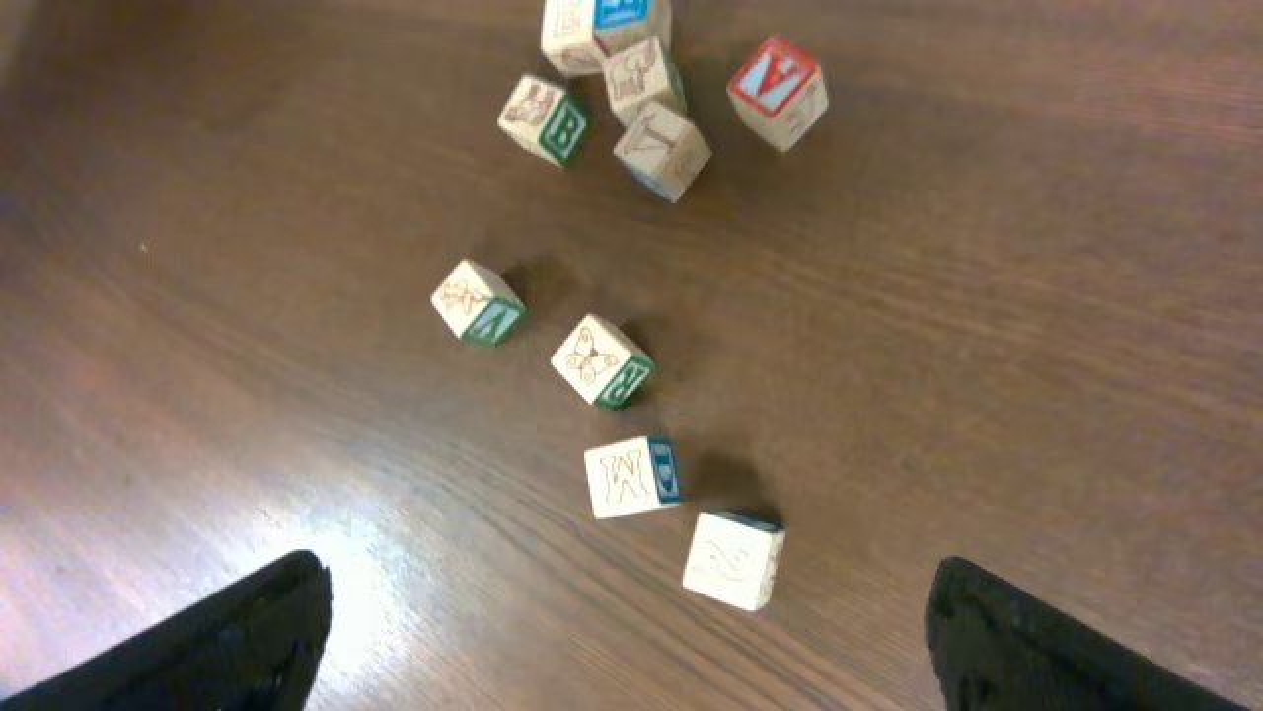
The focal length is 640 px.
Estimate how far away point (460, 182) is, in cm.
38.9
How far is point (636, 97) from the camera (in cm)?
30.8
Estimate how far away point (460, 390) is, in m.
0.357
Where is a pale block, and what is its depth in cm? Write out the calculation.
Location: (735, 552)
Edges: (722, 601), (745, 517)
Span in pixels = √((745 − 722)² + (601 − 517)²) = 87 px
Actual span ≈ 3.4 cm
Depth = focal length × actual span ÷ span in pixels = 640 × 3.4 ÷ 87 = 25.0 cm
